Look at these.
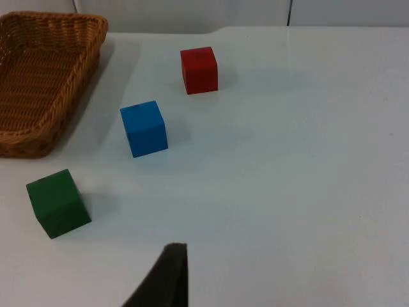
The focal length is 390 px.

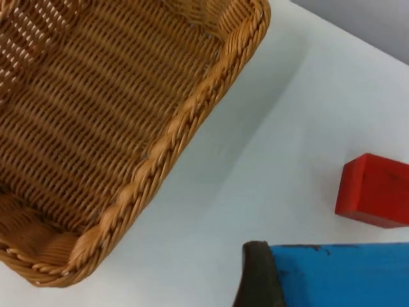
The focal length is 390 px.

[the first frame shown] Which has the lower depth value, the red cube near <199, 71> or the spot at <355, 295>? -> The spot at <355, 295>
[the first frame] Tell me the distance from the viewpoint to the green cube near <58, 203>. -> 0.426m
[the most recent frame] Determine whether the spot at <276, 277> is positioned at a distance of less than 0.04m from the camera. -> No
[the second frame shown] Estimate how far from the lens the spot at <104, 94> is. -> 0.365m
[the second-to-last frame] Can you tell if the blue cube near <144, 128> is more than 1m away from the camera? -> No
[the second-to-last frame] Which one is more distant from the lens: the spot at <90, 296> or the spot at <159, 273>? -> The spot at <90, 296>
